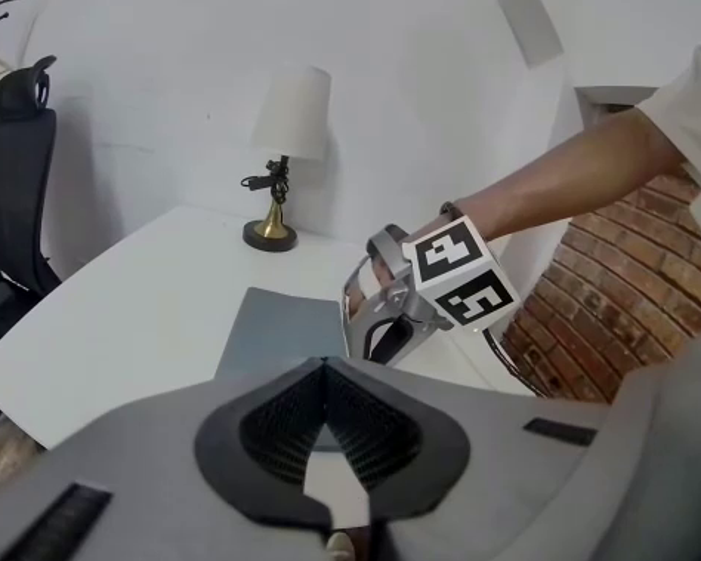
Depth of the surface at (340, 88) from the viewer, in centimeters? 43.0
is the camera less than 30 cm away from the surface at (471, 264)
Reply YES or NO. YES
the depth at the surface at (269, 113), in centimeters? 31.5
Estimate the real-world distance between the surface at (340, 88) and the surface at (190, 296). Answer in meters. 0.574
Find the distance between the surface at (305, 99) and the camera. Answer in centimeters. 31.2
